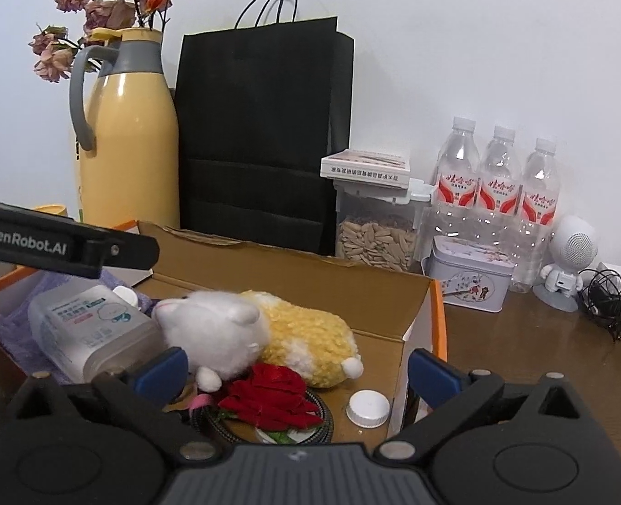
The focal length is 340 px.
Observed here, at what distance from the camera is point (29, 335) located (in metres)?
0.163

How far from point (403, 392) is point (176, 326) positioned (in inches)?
6.01

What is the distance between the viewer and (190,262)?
34.7 centimetres

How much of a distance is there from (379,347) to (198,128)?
1.260 ft

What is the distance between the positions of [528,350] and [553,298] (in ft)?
0.546

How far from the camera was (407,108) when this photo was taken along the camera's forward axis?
45.6 cm

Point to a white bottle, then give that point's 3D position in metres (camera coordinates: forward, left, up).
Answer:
(84, 329), at (0.159, 0.129, -0.042)

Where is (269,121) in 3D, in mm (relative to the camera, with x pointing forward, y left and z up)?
(413, 52, 168)

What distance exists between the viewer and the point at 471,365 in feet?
0.903

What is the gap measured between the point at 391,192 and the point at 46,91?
3.199ft

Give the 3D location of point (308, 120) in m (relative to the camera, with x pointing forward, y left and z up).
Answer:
(0.390, 0.001, 0.160)

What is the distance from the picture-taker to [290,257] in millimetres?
306

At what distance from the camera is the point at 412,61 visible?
0.428 meters

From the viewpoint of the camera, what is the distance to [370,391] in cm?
22.4

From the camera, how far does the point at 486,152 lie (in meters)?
0.423

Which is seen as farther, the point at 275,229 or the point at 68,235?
the point at 275,229

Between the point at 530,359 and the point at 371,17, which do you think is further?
the point at 371,17

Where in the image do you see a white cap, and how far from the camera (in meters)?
(368, 408), 0.209 meters

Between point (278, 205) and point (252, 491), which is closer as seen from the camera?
point (252, 491)
